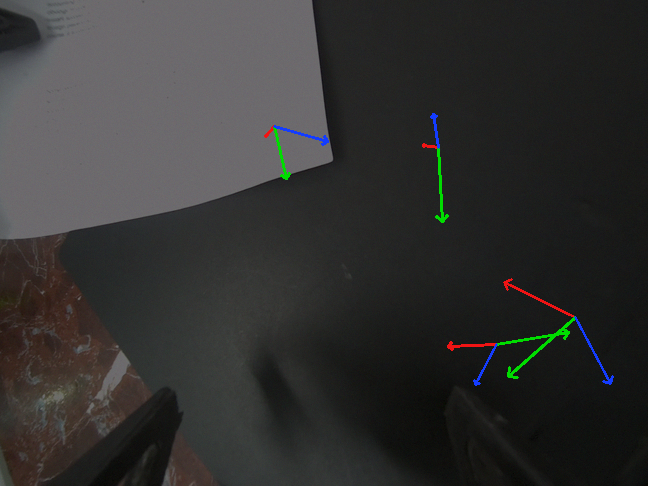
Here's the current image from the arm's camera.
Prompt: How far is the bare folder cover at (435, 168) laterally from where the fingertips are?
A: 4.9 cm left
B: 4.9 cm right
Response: B

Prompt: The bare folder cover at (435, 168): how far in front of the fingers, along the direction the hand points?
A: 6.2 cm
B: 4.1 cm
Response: B

